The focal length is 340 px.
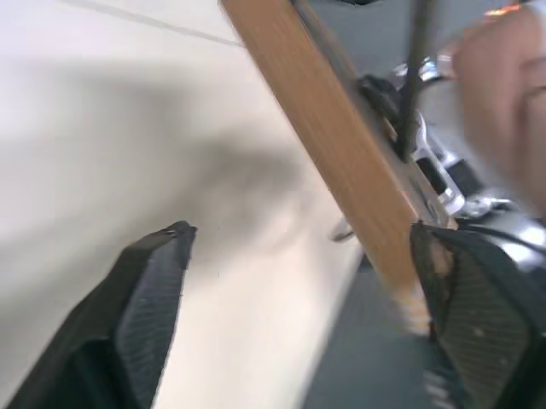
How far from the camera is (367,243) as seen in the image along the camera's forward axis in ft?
0.36

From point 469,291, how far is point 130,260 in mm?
73

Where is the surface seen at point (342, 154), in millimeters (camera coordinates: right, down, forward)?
(23, -17, 111)

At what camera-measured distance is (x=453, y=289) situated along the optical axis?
0.253 feet

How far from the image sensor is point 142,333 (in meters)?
0.07

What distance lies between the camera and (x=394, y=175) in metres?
0.11

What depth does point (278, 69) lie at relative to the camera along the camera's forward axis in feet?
0.38

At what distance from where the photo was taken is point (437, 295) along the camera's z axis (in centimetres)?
8.3

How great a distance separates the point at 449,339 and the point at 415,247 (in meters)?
0.03

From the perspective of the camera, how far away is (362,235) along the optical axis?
0.365ft

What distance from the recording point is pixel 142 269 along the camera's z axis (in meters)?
0.07

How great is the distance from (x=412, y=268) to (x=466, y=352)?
0.04 m

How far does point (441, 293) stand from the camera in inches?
3.21

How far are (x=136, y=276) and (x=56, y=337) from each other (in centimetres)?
1.7

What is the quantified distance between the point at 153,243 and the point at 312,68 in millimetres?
77

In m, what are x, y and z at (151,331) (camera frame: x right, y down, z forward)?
(-0.025, 0.026, 0.070)

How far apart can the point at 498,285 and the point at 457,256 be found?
0.01m

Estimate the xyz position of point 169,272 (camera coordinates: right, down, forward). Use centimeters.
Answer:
(-2.5, 1.6, 8.2)
